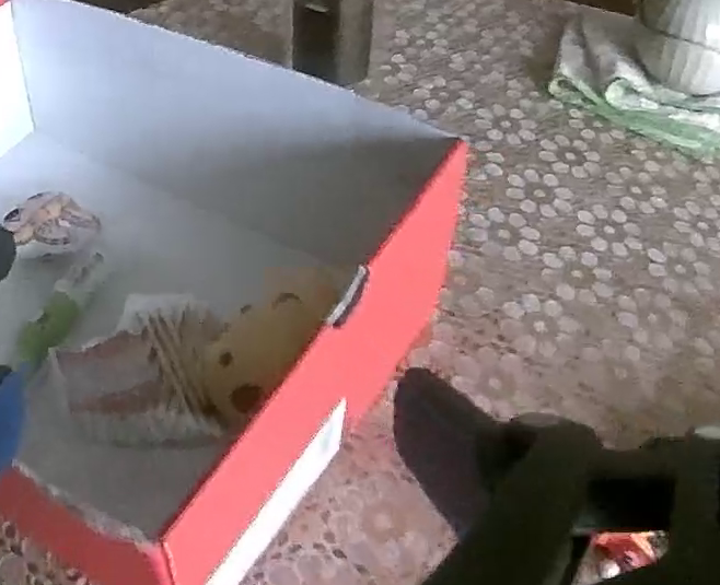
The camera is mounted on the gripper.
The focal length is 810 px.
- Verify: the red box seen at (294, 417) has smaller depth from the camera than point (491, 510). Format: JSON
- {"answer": false}
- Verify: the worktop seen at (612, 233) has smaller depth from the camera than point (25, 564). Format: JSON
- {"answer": false}
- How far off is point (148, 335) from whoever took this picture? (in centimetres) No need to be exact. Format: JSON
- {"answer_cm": 33}
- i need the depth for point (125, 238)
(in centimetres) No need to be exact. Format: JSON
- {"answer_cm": 43}
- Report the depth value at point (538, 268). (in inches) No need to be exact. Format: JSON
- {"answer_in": 17}
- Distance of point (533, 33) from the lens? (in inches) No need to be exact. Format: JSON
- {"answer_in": 24}
